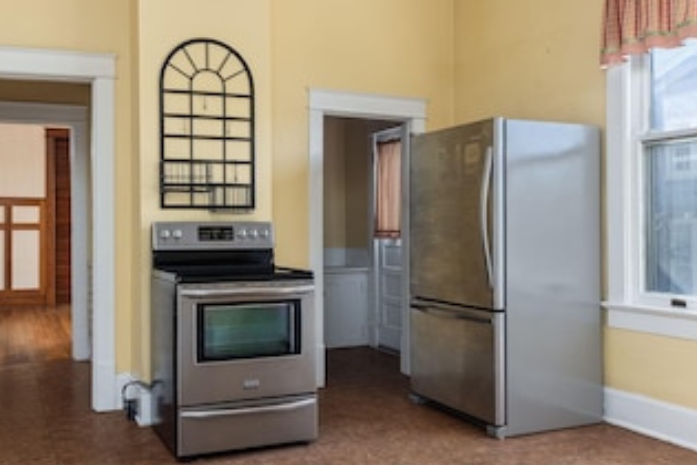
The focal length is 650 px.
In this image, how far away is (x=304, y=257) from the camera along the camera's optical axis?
4.58m

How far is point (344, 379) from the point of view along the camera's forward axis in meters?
4.91

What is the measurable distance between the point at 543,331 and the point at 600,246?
25.8 inches

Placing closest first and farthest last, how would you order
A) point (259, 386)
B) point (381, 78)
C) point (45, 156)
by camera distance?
point (259, 386) < point (381, 78) < point (45, 156)

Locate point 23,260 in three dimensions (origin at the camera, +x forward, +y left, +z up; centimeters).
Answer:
(833, 443, -37)

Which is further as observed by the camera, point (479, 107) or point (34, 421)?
point (479, 107)

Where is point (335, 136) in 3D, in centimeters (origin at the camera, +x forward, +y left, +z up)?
(636, 16, 94)

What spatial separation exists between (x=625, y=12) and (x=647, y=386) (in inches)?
80.9

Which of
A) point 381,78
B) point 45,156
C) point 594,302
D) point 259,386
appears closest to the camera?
point 259,386

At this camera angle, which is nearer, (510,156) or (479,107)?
(510,156)

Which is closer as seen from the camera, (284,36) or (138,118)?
(138,118)

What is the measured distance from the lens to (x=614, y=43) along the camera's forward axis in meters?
3.85

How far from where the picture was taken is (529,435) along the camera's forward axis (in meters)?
3.74

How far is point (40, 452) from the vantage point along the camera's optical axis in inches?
124

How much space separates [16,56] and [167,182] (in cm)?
118

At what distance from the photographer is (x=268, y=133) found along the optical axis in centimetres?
408

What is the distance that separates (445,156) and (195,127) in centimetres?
151

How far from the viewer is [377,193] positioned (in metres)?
6.17

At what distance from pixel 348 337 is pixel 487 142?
2986 millimetres

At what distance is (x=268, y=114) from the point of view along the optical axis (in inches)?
161

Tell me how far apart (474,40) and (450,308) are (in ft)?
7.08

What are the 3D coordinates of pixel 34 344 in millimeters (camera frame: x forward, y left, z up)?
(5826, 2981, -1057)

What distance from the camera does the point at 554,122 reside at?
4.01 metres
